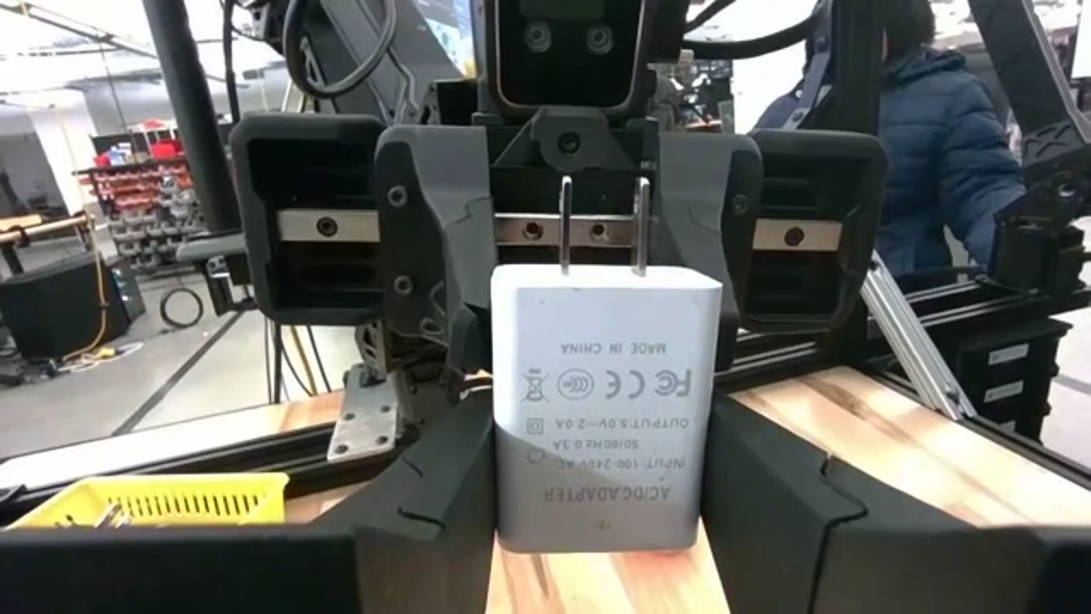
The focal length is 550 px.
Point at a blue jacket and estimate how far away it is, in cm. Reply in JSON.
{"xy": [957, 178], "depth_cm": 103.7}
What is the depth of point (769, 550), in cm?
7.4
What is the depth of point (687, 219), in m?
0.131
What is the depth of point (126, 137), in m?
4.286
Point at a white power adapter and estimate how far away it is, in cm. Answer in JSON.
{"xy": [604, 330], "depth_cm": 8.7}
